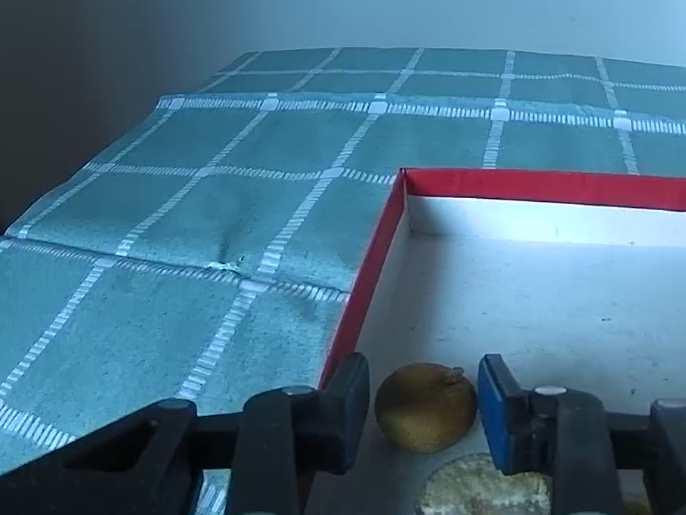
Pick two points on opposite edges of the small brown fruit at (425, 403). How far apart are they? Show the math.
Actual size ≈ 2.9 cm
Edges: (425, 362), (425, 454)
Apparent size = 454 − 362 = 92 px
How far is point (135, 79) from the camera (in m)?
0.716
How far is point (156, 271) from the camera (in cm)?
25.5
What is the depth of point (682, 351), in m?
0.200
